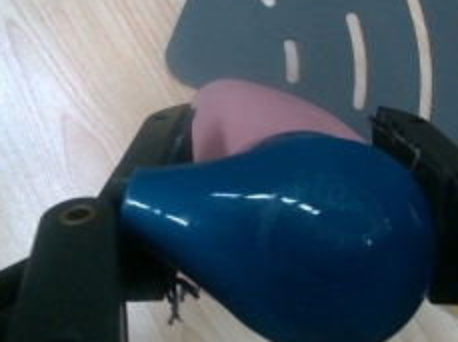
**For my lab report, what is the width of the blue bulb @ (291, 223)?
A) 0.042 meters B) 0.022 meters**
A

